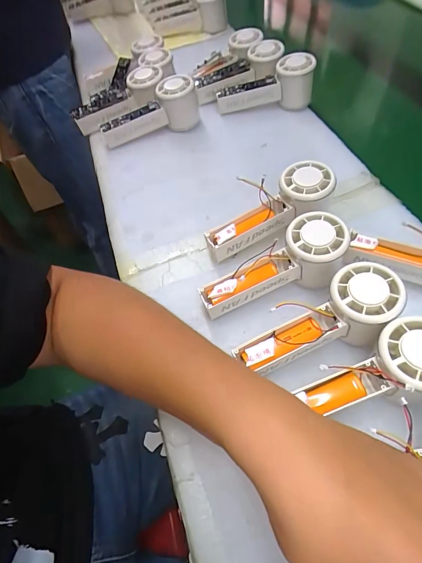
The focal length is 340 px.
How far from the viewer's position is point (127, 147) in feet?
1.68

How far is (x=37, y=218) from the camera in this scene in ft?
3.87

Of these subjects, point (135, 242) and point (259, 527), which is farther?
point (135, 242)

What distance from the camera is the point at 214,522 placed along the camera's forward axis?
24.7 cm

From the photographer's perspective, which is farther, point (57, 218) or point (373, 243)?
point (57, 218)

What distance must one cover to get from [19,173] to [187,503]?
1119mm

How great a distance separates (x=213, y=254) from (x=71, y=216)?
3.002ft

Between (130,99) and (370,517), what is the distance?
568 millimetres

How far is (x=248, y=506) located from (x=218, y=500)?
23mm

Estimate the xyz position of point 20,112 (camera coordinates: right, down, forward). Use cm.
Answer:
(-36.9, -32.6, 66.1)

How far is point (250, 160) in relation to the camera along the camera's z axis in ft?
1.61

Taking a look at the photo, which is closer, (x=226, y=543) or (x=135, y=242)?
(x=226, y=543)

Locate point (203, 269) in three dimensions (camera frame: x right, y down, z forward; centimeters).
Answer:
(-0.8, -1.4, 38.0)

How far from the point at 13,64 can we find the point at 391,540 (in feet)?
3.17

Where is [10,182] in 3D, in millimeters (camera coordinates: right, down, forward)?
(-655, -323, 1117)

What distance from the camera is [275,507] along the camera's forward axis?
161 millimetres

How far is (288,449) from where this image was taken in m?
0.16

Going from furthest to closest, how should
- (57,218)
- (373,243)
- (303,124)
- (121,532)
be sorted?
1. (57,218)
2. (303,124)
3. (121,532)
4. (373,243)

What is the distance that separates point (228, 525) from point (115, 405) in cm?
27.0

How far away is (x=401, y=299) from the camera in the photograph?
0.27 metres

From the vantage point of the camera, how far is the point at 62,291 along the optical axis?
0.28 metres

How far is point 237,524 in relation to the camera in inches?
9.54

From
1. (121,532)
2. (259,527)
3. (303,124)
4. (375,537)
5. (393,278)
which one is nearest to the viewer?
(375,537)
